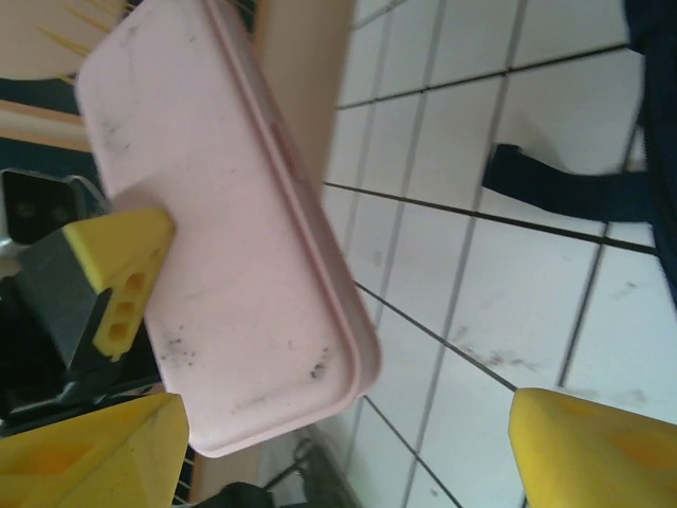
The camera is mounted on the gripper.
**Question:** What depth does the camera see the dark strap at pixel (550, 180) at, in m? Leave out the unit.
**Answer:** 0.242

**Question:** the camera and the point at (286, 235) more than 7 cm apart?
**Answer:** Yes

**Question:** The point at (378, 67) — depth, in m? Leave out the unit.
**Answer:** 0.465

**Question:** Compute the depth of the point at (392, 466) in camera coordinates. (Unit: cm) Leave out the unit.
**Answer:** 36.7

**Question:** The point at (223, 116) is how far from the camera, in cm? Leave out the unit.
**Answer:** 16.6

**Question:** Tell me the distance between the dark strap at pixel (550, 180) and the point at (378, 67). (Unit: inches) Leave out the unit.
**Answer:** 11.4

